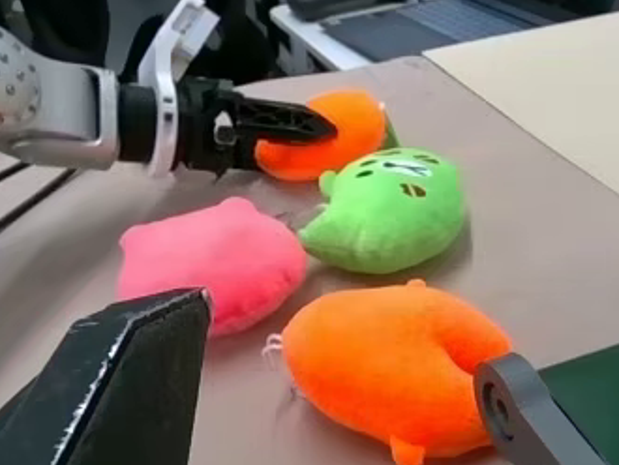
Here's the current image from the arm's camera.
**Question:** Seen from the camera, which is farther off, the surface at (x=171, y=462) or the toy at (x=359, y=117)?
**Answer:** toy at (x=359, y=117)

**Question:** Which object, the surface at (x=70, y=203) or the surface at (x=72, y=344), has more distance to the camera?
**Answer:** surface at (x=70, y=203)

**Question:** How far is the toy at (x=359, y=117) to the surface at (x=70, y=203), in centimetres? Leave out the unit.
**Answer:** 20.3

